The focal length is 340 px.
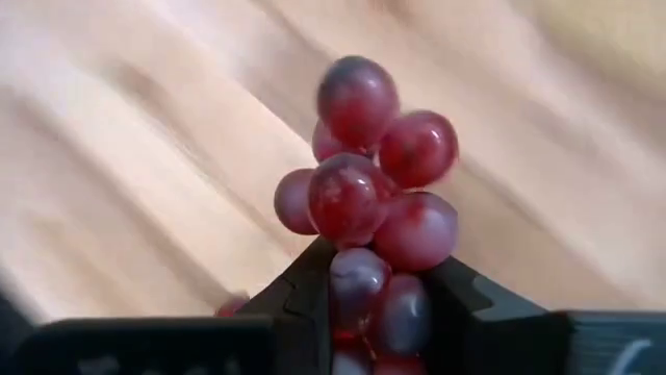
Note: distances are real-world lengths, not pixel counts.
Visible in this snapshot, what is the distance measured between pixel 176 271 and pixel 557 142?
205 millimetres

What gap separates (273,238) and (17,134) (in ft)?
0.558

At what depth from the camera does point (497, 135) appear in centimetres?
15.8

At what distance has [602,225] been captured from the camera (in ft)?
0.501

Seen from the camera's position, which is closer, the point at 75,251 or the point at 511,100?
the point at 511,100

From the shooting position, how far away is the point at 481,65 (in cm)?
15.7

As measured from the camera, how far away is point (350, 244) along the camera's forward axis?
78 millimetres

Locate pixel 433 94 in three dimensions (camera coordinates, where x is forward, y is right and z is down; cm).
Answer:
(16.1, 4.4, -4.5)

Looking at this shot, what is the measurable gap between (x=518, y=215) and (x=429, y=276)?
0.338 ft

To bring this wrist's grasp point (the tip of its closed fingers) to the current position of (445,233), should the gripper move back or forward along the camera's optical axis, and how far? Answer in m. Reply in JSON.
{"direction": "back", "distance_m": 0.034}

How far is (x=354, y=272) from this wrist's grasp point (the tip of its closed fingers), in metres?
0.035

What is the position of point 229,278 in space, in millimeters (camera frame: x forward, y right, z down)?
(182, -60, 49)

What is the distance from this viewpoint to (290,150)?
17.4 centimetres

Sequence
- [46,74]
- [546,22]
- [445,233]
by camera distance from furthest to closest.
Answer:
1. [46,74]
2. [546,22]
3. [445,233]

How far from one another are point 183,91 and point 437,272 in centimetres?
16.6

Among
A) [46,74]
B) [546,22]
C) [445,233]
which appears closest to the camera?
[445,233]

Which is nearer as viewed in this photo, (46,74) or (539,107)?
(539,107)

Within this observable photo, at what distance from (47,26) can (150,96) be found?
0.256 ft

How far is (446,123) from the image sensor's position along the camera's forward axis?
80 mm

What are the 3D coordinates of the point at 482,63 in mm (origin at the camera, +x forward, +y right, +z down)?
(157, 66, -58)

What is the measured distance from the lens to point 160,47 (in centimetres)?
18.3

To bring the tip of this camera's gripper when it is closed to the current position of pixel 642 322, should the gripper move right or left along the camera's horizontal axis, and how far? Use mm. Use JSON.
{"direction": "right", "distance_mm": 21}

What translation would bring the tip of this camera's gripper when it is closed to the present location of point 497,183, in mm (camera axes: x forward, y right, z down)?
(50, 63, -21)

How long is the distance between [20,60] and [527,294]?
0.307 metres

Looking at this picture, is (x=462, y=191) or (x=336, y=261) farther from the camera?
(x=462, y=191)

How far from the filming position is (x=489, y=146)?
0.159 metres

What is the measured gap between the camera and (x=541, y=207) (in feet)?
0.513
